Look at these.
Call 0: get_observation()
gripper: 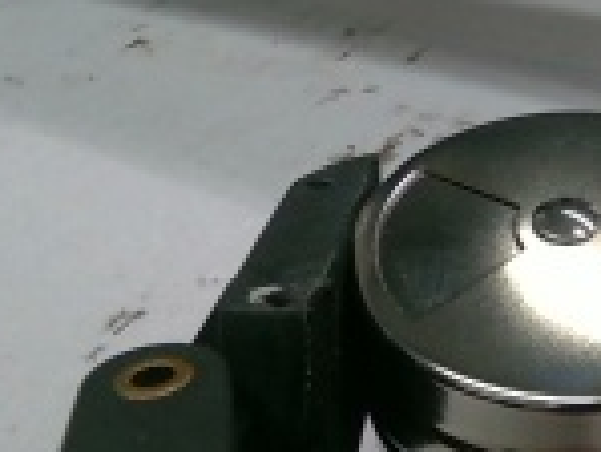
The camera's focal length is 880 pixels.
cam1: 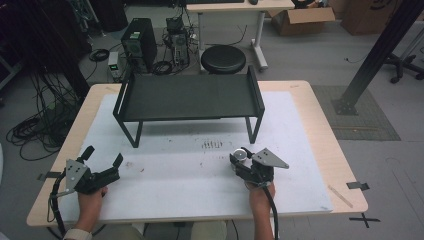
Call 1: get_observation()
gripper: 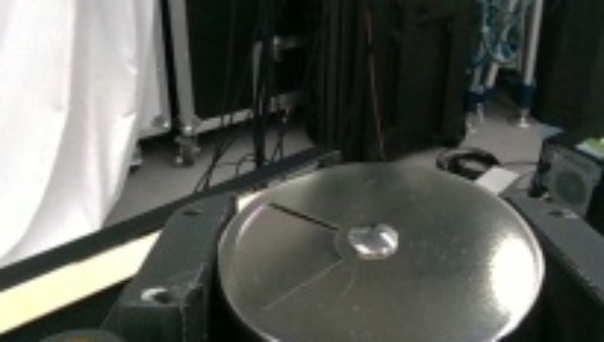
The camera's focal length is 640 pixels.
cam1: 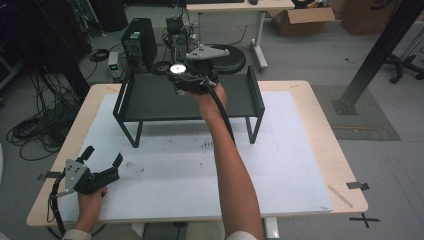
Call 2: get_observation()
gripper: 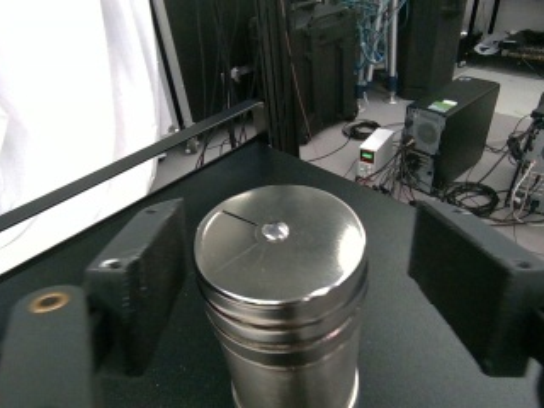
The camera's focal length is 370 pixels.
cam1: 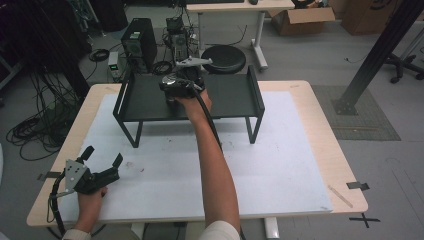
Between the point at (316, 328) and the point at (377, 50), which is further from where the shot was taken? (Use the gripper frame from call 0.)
point at (377, 50)
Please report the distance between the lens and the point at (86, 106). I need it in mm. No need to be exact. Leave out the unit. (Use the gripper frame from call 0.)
289
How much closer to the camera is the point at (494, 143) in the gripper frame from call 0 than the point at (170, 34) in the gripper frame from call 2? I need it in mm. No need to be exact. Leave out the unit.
1576
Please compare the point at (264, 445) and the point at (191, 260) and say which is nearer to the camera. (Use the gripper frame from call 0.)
point at (264, 445)
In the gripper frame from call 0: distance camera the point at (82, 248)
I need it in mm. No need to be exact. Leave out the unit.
230
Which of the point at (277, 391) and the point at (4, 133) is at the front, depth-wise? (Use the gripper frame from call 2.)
point at (277, 391)
